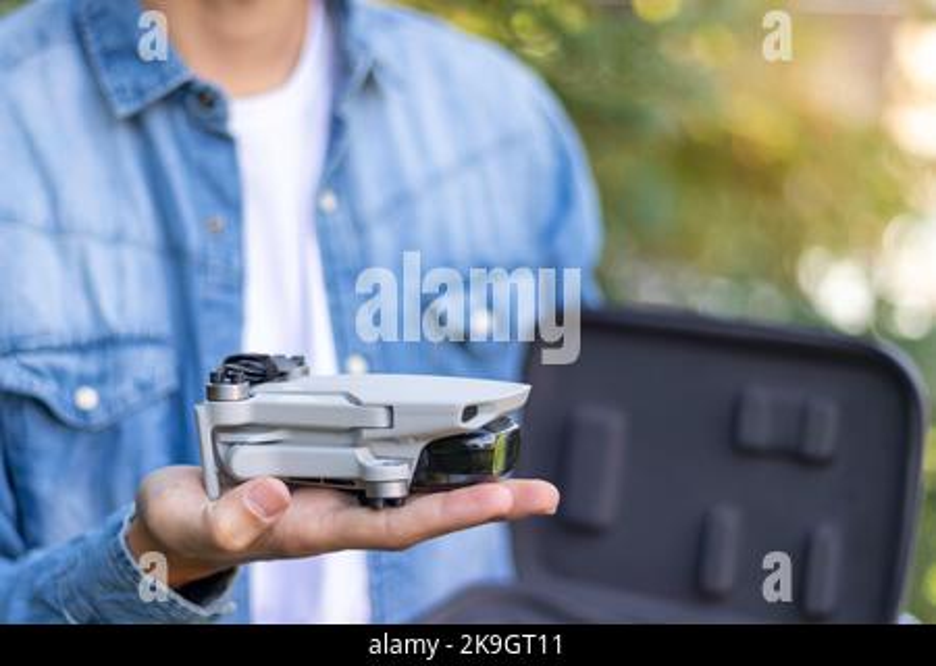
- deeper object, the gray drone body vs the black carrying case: black carrying case
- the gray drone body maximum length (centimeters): 13
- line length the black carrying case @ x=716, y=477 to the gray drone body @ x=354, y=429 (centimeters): 38
